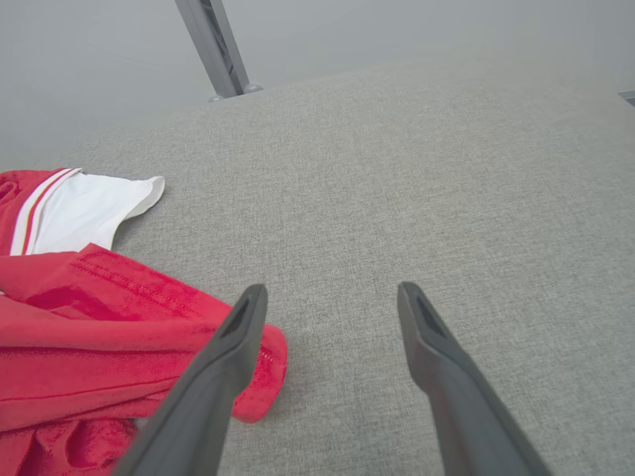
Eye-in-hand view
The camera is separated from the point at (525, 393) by 5.6 in.
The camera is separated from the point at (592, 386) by 5.5 in.
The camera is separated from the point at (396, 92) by 12.1 in.
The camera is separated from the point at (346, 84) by 13.3 in.
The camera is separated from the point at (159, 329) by 5.4 in.
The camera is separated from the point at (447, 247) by 7.5 in.
